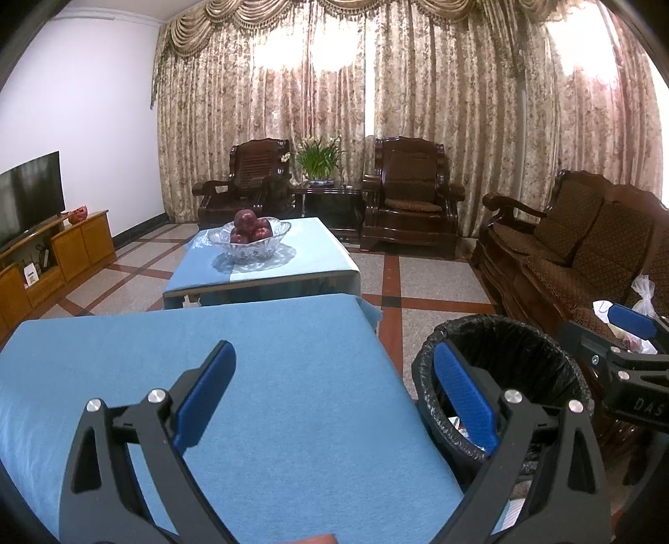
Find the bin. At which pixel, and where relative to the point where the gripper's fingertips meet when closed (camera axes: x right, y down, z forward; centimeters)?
(514, 347), offset (38.1, 12.0, 30.6)

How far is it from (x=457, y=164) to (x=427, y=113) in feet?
2.109

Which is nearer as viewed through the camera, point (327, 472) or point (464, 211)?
point (327, 472)

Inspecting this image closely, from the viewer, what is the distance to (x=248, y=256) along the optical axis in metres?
0.748

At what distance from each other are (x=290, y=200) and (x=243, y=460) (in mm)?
2469

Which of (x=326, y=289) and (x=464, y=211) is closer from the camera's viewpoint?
(x=326, y=289)

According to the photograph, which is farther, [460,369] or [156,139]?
[156,139]

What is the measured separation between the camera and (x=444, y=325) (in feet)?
1.460

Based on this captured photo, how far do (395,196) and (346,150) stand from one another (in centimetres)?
76.7

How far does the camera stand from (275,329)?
500mm

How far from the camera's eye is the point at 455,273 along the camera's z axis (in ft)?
6.004

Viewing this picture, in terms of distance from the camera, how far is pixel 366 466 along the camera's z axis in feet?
0.829

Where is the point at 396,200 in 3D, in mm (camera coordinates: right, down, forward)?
(543, -675, 2215)

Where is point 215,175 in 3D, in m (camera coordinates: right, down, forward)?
(-1.613, -1.339, 2.999)

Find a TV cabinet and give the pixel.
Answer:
(54,260)

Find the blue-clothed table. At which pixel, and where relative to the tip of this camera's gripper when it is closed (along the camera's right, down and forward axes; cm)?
(279, 370), offset (-9.5, 12.4, 27.2)

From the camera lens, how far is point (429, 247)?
2149mm

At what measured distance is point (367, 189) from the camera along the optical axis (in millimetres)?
2055

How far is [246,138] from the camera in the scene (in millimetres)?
2697

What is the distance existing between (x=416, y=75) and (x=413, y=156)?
986 mm
